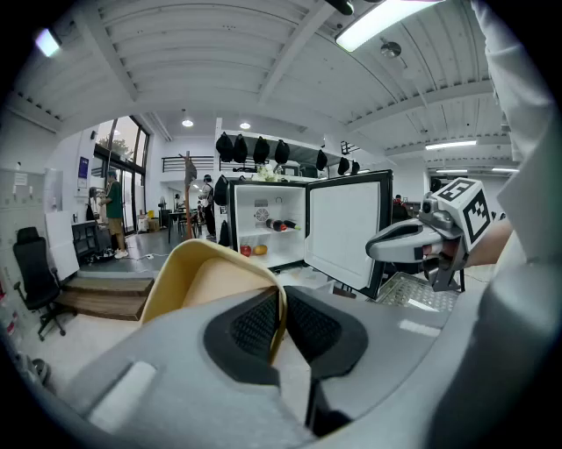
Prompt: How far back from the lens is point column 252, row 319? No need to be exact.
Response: 0.07 m

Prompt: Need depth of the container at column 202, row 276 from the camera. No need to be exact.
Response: 0.13 m

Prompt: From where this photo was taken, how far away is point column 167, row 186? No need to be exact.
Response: 4.68 m

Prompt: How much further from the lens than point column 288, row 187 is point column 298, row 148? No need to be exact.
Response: 0.87 m

